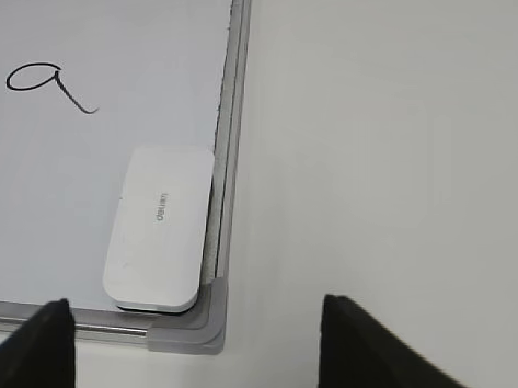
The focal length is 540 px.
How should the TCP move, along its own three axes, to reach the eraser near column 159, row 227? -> 2.0 cm left, 7.8 cm down, 22.7 cm forward.
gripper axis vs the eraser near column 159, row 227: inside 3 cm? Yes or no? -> No.
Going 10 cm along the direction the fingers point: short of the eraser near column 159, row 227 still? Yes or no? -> Yes.
